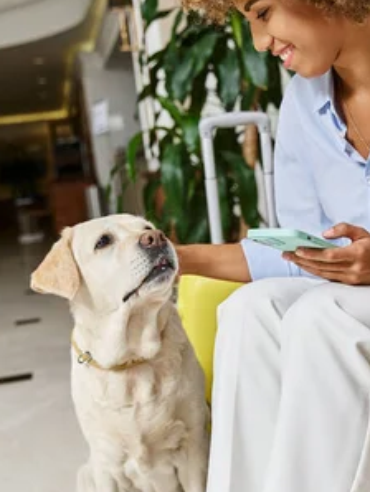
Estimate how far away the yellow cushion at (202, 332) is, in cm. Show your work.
Edge pixels: (240, 283), (208, 403)
True size ≈ 31.8 cm
Size in the image = √((240 − 208)² + (403 − 283)²) = 124 px
Focal length ≈ 840 px
Depth = focal length × true size / size in the image = 840 × 31.8 / 124 = 215.4 cm
